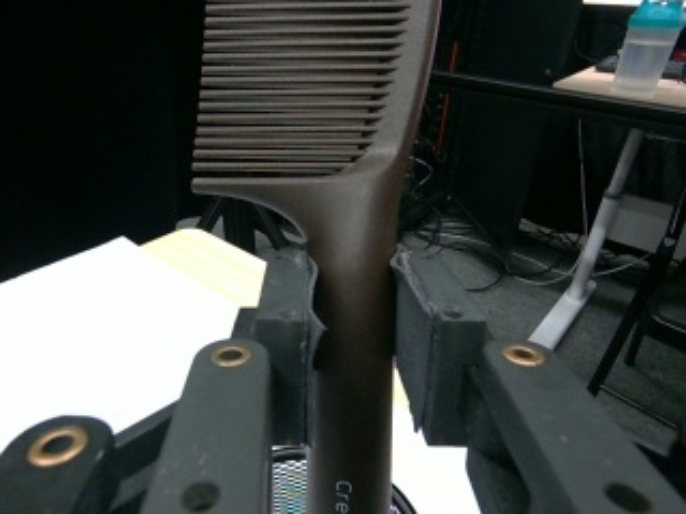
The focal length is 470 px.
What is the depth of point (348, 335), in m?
0.097
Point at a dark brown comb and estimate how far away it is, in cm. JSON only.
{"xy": [331, 140], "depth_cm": 10.0}
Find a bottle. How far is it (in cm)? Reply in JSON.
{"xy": [644, 43], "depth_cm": 86.3}
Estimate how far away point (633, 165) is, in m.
1.248
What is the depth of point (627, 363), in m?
1.260
